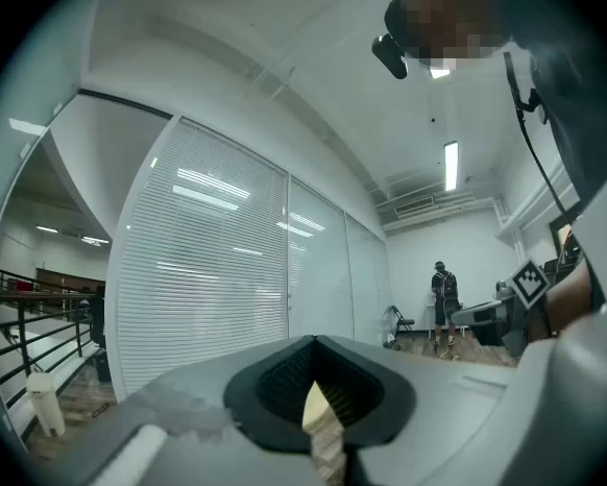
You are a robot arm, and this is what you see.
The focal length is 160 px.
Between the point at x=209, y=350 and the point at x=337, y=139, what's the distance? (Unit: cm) 312.8
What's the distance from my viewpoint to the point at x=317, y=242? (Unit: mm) 1783
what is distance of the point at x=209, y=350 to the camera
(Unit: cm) 77.7
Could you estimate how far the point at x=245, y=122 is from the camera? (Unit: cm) 133.6
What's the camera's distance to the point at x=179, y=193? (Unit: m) 0.865
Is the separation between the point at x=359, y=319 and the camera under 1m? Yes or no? no
